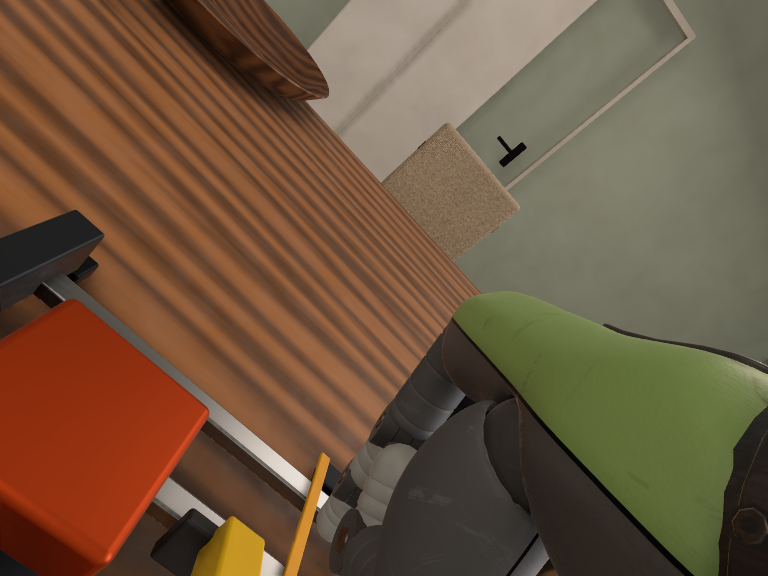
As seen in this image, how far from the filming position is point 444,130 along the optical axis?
1761 millimetres

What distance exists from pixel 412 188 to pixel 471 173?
230mm

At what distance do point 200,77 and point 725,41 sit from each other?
3.175 meters

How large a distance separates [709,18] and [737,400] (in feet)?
11.518

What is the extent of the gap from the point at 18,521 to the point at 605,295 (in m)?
3.669

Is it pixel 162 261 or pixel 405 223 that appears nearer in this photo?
pixel 162 261

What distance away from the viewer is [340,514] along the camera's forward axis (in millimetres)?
159

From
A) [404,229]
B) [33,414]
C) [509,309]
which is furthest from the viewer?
[404,229]

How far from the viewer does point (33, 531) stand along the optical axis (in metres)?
0.169

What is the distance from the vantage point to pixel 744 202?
3.060m

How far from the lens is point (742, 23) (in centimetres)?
267.5

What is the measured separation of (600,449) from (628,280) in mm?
3694

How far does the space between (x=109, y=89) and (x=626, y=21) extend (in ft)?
10.088

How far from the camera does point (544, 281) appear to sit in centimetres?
342.5

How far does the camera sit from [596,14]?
2.733m

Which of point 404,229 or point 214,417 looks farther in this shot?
point 404,229

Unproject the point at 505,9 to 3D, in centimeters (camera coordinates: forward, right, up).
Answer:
(267.5, 67.6, 155.0)

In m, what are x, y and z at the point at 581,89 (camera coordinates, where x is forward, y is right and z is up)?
(2.897, 1.191, 1.197)

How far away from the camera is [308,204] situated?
71.6 centimetres

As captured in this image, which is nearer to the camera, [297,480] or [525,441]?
[525,441]

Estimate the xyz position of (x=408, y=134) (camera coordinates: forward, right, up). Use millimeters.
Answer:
(3006, 153, 960)

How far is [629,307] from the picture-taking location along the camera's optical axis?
343.5 cm

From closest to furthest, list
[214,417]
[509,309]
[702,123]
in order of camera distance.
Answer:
[509,309] → [214,417] → [702,123]
